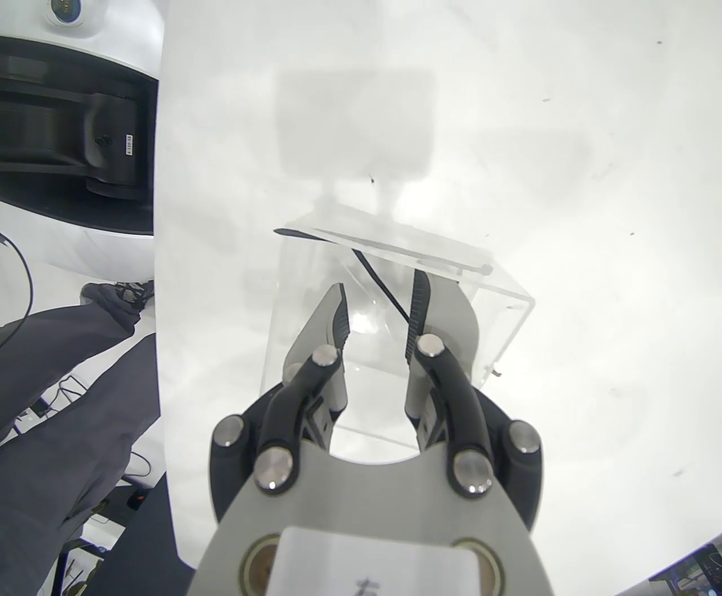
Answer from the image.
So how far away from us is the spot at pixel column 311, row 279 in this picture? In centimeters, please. The spot at pixel column 311, row 279 has a depth from the camera of 14.7 centimeters.
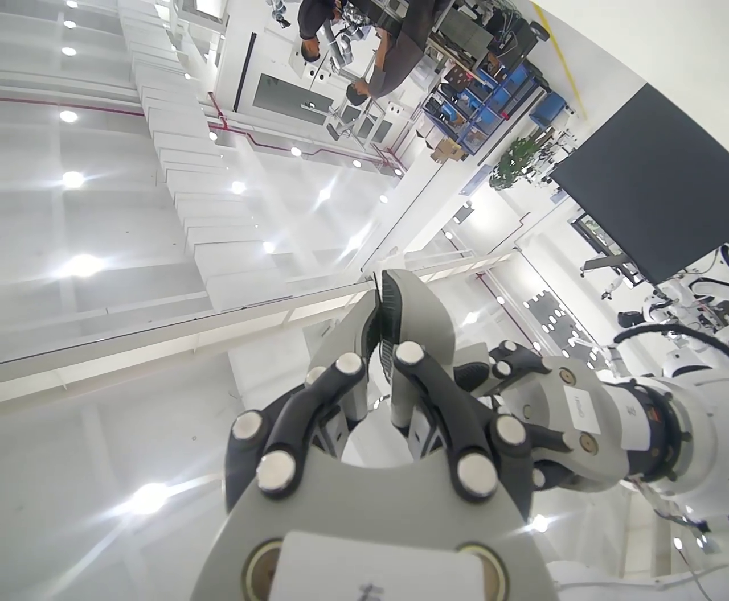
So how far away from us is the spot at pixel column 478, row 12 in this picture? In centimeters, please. The spot at pixel column 478, row 12 has a depth from the camera of 309.4 centimeters.
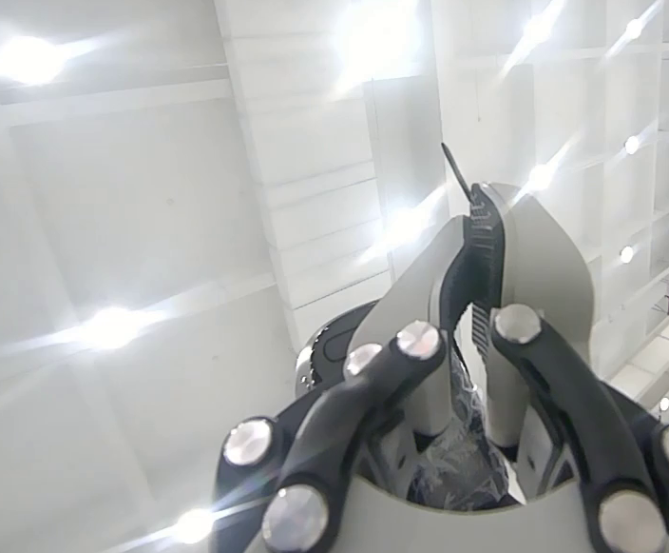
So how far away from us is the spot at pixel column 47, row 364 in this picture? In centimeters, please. The spot at pixel column 47, row 364 has a depth from the camera of 439.4 centimeters.
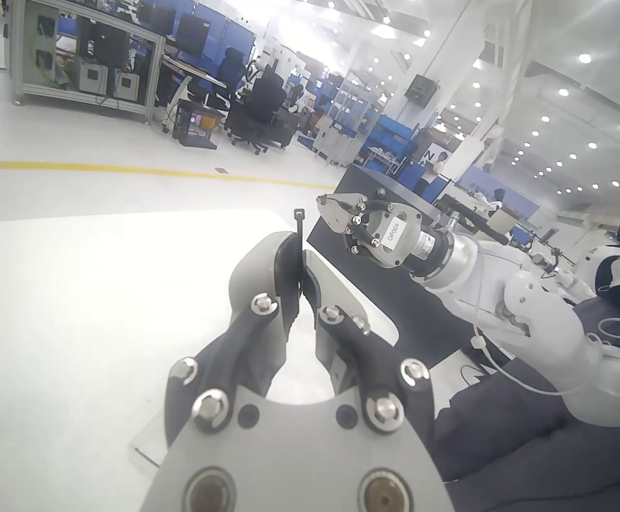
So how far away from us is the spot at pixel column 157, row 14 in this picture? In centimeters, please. The spot at pixel column 157, row 14 has a depth from the camera of 232.9 centimeters.
